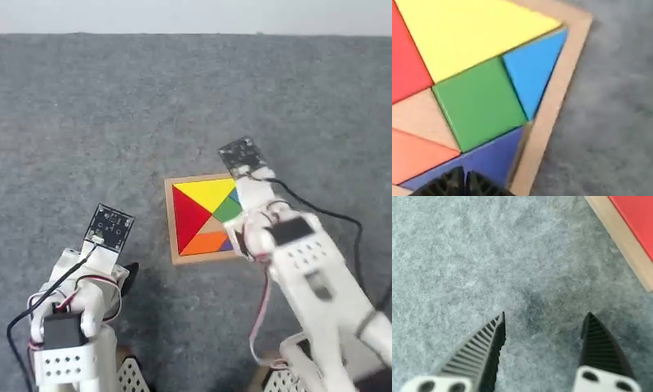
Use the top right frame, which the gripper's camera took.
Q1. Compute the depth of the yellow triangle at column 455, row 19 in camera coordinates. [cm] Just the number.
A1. 16.3

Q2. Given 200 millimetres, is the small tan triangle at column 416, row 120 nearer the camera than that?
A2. yes

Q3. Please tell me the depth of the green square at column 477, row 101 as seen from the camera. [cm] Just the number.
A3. 16.3

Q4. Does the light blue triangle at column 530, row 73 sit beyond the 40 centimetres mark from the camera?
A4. no

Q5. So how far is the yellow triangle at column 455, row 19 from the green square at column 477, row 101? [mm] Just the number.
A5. 43

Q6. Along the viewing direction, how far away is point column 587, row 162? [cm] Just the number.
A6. 17.5

